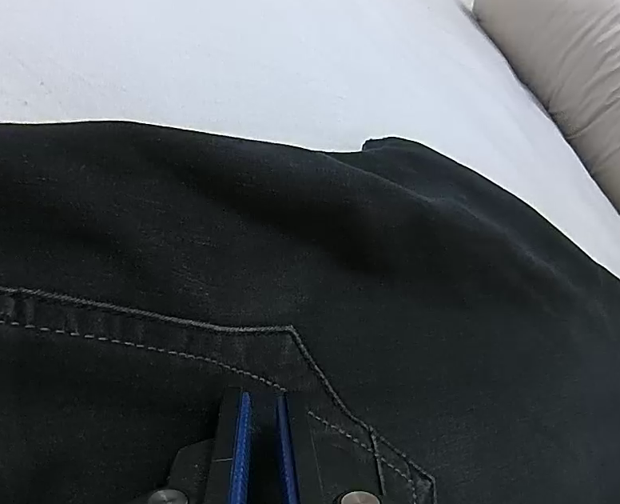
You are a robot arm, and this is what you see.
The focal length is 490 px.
### Estimate depth: the surface at (359, 66). Answer in inches.
13.2

### Is the surface at (181, 444) set back farther from the camera than the surface at (129, 46)?
no

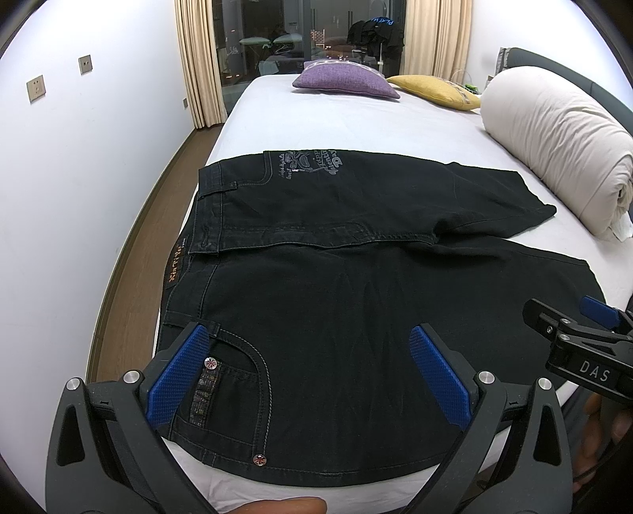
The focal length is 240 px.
### Estimate depth: the surface at (433, 299). Answer in inches.
8.8

### Is the surface at (333, 414) set back farther from the camera than the surface at (461, 332)?
no

